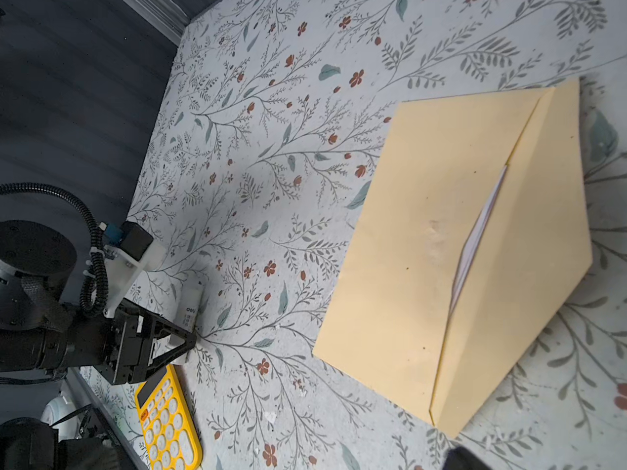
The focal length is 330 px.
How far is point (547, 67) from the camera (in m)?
0.22
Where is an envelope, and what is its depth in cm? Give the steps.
Pixel: (434, 357)
Endpoints: (414, 415), (526, 90)
Size in pixels = sqrt((526 - 414)^2 + (415 - 90)^2) = 344 px
Real size: about 21.9 cm
Distance from the camera = focal length * real size / size in pixels = 330 * 21.9 / 344 = 21.0 cm
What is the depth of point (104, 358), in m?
0.33
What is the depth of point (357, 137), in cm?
31.7
